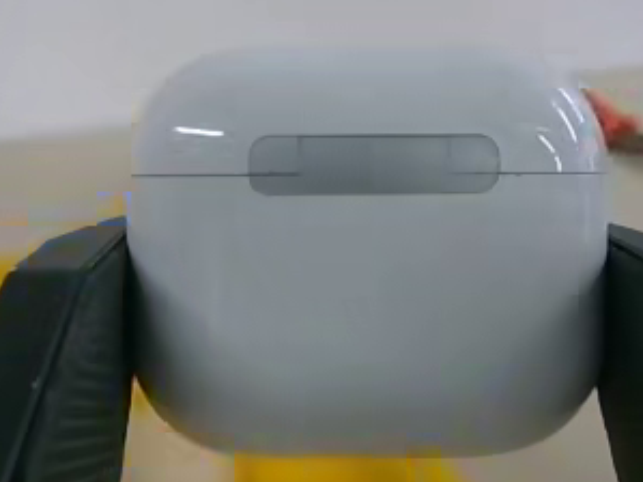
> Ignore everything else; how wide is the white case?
~4.9 cm
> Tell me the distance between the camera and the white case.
~8.7 cm
